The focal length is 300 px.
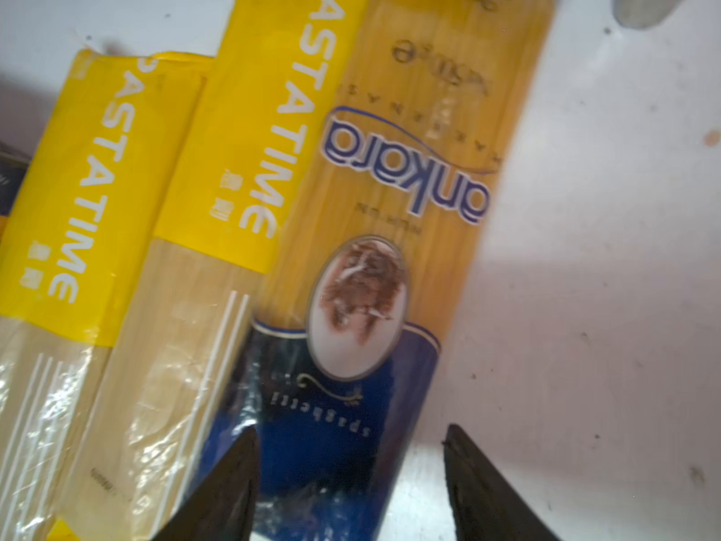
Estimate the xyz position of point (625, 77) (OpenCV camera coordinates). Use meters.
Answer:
(0.125, -0.085, 0.150)

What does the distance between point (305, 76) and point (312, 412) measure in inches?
5.50

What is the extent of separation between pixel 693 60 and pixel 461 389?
0.18 meters

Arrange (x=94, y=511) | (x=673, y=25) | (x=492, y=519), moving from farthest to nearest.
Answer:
1. (x=673, y=25)
2. (x=94, y=511)
3. (x=492, y=519)

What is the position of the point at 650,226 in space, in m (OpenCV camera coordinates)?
(0.129, -0.018, 0.142)

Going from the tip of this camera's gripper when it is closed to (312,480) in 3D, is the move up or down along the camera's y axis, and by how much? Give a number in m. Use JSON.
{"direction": "down", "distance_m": 0.027}

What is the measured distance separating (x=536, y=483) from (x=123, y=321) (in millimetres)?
203

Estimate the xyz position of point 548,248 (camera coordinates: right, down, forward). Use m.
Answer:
(0.087, -0.010, 0.146)

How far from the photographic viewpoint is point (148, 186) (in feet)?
0.49

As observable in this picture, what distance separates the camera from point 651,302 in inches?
5.47

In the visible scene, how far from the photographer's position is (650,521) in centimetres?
13.1

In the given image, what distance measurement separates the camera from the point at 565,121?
5.92 inches

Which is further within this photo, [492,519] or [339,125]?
[339,125]

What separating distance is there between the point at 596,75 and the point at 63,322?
0.28m

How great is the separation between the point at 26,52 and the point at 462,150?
0.958 feet

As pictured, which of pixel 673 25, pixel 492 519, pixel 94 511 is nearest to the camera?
pixel 492 519

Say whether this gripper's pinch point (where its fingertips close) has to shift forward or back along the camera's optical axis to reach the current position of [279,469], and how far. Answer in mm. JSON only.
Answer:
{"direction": "forward", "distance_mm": 24}

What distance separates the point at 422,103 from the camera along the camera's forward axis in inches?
5.07

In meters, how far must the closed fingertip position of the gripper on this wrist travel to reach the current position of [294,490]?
0.04

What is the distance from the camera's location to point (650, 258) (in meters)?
0.14

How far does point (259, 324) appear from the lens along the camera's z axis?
0.12 metres

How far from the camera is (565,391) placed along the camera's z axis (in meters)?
0.14

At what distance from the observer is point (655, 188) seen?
0.14m

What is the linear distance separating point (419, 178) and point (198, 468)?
14.5 cm

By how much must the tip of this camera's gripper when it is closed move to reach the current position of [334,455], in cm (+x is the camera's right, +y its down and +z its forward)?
(-0.5, 1.9, 2.6)
